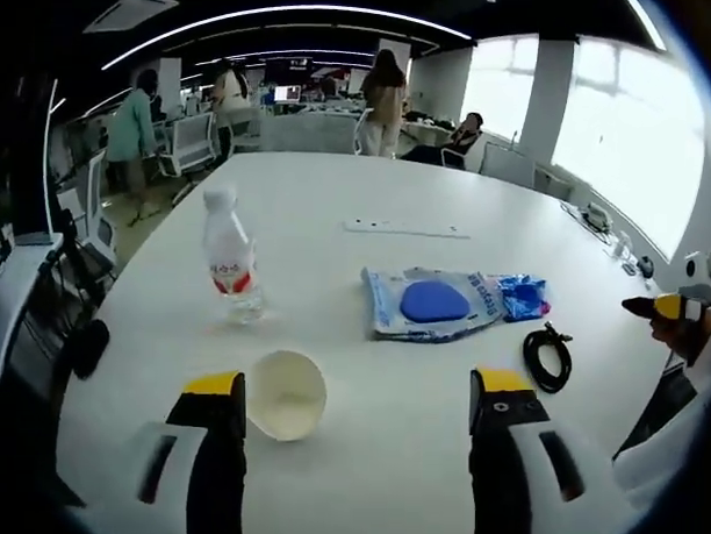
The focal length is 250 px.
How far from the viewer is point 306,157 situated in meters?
0.864

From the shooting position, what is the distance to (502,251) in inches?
19.80

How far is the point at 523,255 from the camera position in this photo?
0.504 meters

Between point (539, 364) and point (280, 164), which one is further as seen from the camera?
point (280, 164)

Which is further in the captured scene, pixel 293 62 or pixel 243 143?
pixel 293 62

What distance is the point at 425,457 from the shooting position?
0.607ft

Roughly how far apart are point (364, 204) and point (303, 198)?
15.0 centimetres

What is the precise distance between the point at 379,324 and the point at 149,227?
2.661 meters

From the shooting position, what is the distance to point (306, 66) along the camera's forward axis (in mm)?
2364

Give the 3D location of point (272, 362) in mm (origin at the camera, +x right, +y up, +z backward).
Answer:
(-69, -79, -185)

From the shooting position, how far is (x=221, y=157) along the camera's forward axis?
82.44 inches

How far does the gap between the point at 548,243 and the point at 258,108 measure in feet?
7.856

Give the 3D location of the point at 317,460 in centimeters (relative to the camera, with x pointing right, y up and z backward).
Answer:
(-3.6, -18.4, -17.8)

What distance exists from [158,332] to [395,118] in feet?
8.298

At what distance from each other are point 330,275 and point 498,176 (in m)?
1.397

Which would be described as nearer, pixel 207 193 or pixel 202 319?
pixel 207 193

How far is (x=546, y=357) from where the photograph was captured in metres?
0.282

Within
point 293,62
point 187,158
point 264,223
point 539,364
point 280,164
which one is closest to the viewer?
point 539,364

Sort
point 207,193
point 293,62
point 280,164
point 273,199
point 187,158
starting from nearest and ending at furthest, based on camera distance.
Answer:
point 207,193 < point 273,199 < point 280,164 < point 187,158 < point 293,62

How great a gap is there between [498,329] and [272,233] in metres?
0.434

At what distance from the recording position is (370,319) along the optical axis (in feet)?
1.059

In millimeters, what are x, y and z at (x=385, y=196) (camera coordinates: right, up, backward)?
(80, 191, -641)

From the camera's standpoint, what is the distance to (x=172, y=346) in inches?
9.49
